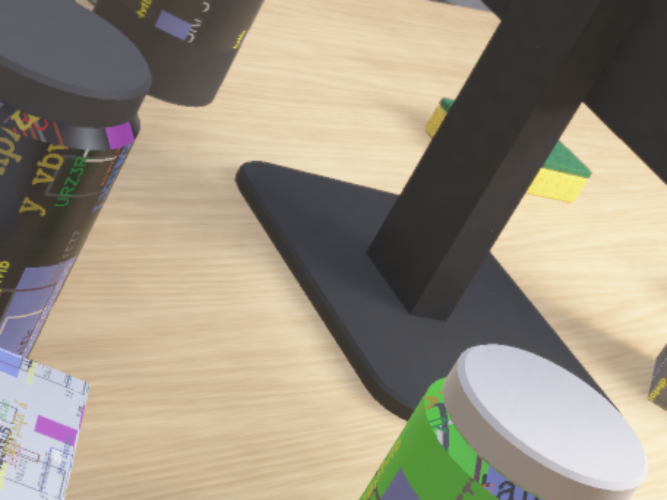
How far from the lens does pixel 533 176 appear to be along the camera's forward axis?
76.0 centimetres

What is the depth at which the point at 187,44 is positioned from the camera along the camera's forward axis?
2.875ft

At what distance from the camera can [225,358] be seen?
678 millimetres

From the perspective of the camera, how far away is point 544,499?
0.516 meters

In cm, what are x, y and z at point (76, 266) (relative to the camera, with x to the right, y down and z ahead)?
(-11.5, 0.8, 68.3)

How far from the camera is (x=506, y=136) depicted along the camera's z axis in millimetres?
746

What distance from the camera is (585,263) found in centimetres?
100.6

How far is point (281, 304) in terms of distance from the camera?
74.7cm

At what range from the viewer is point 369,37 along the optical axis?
1.205 meters

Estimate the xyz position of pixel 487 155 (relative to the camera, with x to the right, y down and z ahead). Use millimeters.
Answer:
(77, -47, 755)

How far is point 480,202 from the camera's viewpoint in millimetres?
756
